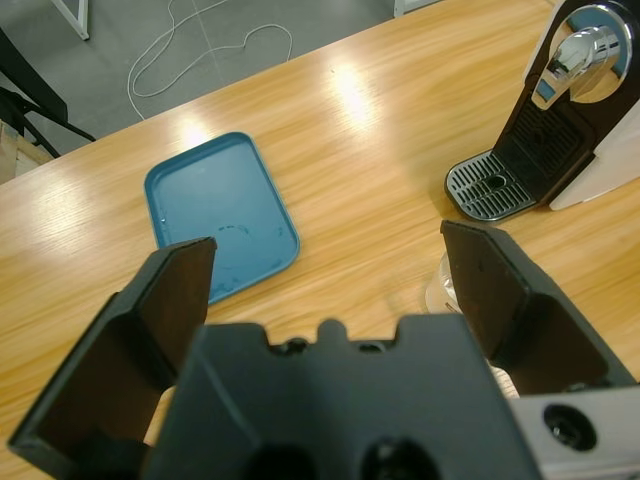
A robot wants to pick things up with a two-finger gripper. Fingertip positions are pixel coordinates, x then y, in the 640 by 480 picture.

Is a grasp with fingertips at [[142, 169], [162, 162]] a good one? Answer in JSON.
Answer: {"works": false, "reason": "misses"}

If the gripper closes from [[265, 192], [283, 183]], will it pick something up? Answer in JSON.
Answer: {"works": true}

